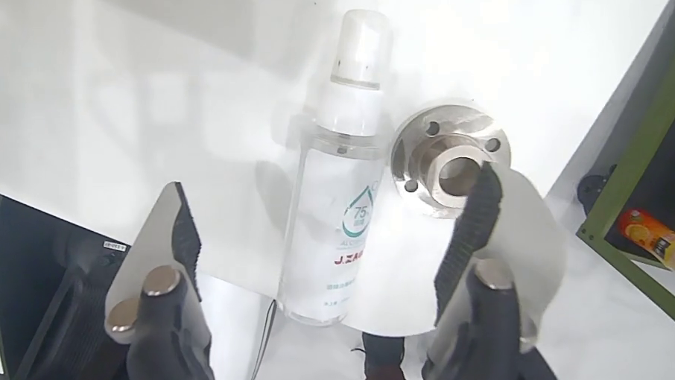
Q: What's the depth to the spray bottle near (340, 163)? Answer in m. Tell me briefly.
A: The camera is separated from the spray bottle near (340, 163) by 0.153 m.
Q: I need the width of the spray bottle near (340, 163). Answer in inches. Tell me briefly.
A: The width of the spray bottle near (340, 163) is 1.5 in.
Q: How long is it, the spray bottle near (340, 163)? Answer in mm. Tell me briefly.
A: The object referred to as the spray bottle near (340, 163) is roughly 151 mm long.
